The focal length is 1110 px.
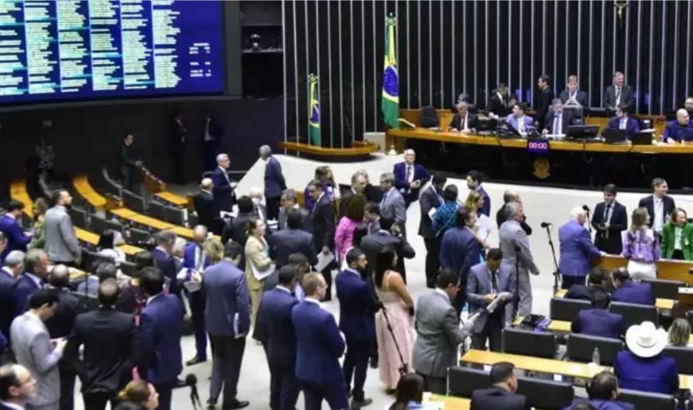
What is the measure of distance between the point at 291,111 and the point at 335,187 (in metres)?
6.61

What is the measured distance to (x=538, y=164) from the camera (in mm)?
14883

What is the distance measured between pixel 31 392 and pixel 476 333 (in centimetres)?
423

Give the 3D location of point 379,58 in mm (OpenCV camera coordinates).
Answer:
(575, -2546, 19234)

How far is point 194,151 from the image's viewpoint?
20.3m

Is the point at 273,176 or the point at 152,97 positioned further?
the point at 152,97

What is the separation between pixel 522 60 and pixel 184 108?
6.13 meters

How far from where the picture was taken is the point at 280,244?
984cm

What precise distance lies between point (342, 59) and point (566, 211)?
630 cm

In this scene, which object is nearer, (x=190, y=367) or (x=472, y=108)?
(x=190, y=367)

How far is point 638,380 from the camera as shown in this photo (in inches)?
295

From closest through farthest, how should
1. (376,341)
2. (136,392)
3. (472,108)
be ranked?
(136,392) → (376,341) → (472,108)

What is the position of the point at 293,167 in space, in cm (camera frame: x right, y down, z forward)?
(-89, -63, 1856)

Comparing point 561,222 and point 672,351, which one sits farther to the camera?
point 561,222

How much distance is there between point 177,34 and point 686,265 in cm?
917

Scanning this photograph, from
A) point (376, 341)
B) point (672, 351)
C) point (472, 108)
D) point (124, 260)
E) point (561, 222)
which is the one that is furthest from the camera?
point (472, 108)

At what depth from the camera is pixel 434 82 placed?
1928cm

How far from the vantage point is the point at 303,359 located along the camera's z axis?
784 centimetres

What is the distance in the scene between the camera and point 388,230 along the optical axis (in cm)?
987

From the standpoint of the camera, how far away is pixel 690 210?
45.6 feet

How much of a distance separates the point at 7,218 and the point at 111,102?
5.86m

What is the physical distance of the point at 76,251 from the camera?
11352 millimetres

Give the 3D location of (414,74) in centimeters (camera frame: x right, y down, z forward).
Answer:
(119, -228, 1927)
